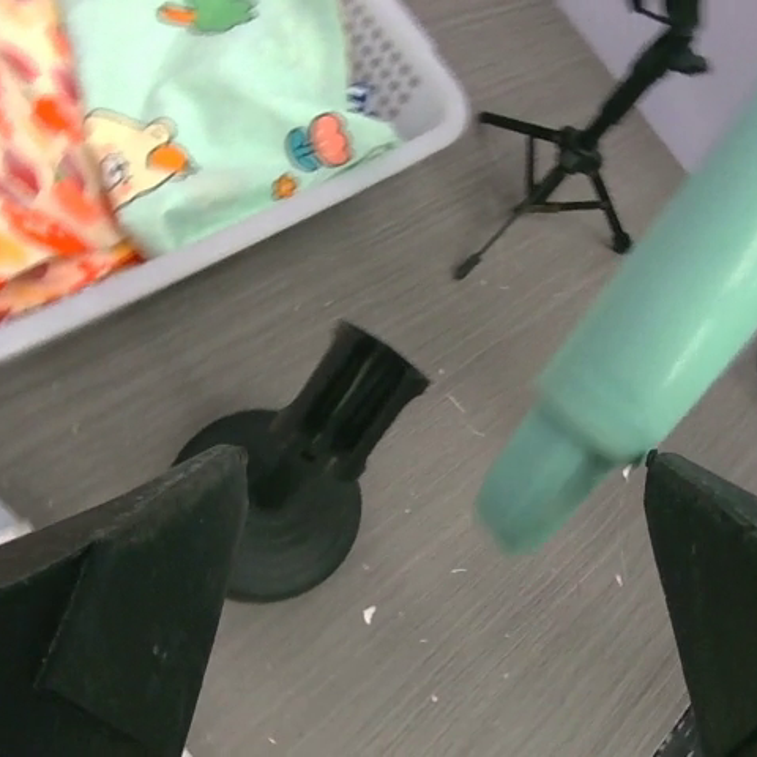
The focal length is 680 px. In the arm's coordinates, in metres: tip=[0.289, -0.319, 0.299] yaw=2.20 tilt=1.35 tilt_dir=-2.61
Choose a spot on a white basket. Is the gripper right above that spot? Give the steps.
White basket: pixel (420, 101)
Where the gripper would land: (249, 618)
Error right in the image: about 0.052 m
Error up in the image: about 0.316 m
Image right, in the arm's axes = (cos(yaw), sin(yaw)) = (cos(2.20), sin(2.20)) = (-0.589, 0.808)
Image up, in the arm's axes = (-sin(yaw), cos(yaw)) = (-0.808, -0.589)
Move = error right * image right + error up * image up = 0.052 * (-0.589, 0.808) + 0.316 * (-0.808, -0.589) = (-0.286, -0.144) m
Target = tip + move = (0.289, -0.319) + (-0.286, -0.144) = (0.003, -0.463) m
Length of the move = sqrt((-0.286)^2 + (-0.144)^2) = 0.320 m
Lined up (within 0.02 m)? 0.320 >= 0.02, so no
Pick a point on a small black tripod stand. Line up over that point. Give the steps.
Small black tripod stand: pixel (671, 55)
Where the gripper would land: (249, 618)
Error right in the image: about 0.176 m
Error up in the image: about 0.308 m
Image right, in the arm's axes = (cos(yaw), sin(yaw)) = (cos(2.20), sin(2.20)) = (-0.589, 0.808)
Image up, in the arm's axes = (-sin(yaw), cos(yaw)) = (-0.808, -0.589)
Move = error right * image right + error up * image up = 0.176 * (-0.589, 0.808) + 0.308 * (-0.808, -0.589) = (-0.353, -0.039) m
Target = tip + move = (0.289, -0.319) + (-0.353, -0.039) = (-0.064, -0.358) m
Length of the move = sqrt((-0.353)^2 + (-0.039)^2) = 0.355 m
Lined up before the move (within 0.02 m)? 0.355 >= 0.02, so no
